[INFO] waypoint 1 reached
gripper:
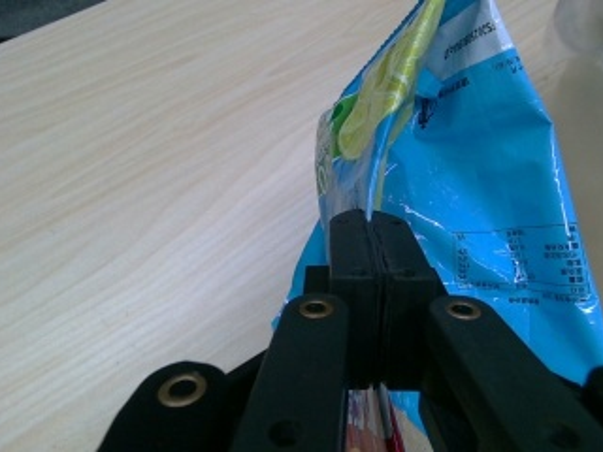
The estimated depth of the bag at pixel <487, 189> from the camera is 143 millimetres.
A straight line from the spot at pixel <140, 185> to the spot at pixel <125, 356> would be 114 millimetres long.
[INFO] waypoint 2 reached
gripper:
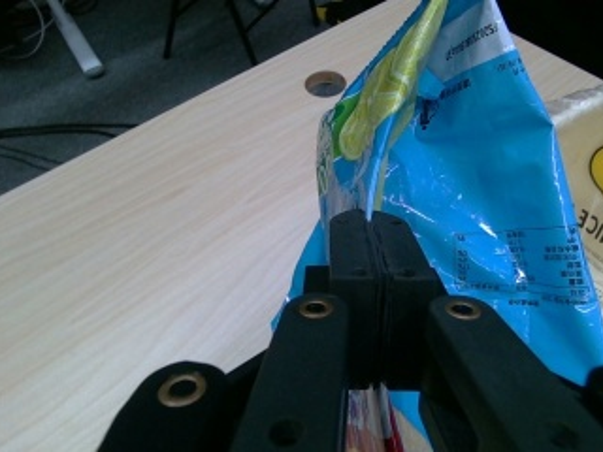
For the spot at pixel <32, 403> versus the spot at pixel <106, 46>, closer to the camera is the spot at pixel <32, 403>.
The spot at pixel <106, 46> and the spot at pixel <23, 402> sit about 1723 millimetres from each other.
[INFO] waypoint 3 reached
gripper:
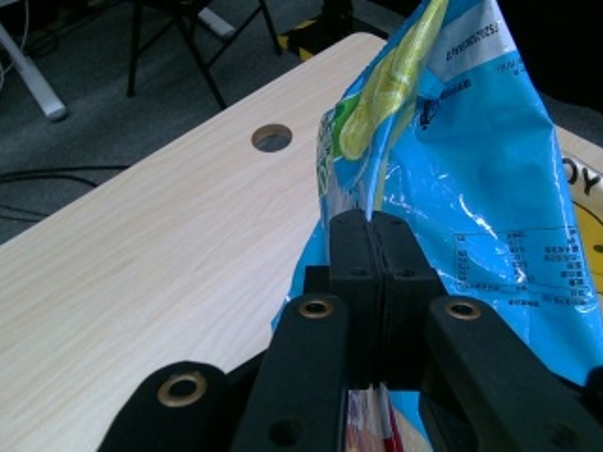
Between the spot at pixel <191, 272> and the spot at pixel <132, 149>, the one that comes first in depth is the spot at pixel <191, 272>.
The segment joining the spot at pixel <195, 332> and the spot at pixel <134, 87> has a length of 1539 millimetres.
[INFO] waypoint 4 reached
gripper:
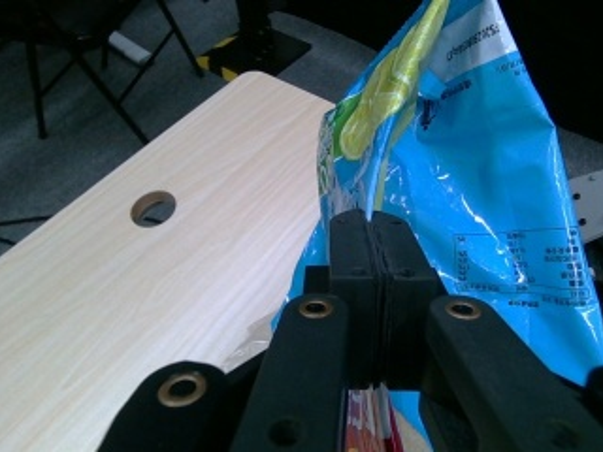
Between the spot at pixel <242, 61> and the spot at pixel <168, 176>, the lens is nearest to the spot at pixel <168, 176>.
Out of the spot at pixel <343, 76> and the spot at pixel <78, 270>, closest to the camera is the spot at pixel <78, 270>.
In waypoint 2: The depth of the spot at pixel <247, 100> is 482 millimetres.
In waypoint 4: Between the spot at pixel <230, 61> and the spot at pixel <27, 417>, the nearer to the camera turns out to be the spot at pixel <27, 417>.
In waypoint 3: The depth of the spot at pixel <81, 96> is 1656 millimetres.
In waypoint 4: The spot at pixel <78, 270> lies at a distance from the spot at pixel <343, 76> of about 1314 millimetres.
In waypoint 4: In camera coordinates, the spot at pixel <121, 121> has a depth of 1540 millimetres.
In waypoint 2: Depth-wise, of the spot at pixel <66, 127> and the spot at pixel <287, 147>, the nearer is the spot at pixel <287, 147>.
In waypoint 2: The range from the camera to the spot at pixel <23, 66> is 1667 millimetres.
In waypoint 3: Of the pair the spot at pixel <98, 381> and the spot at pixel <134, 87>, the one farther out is the spot at pixel <134, 87>.
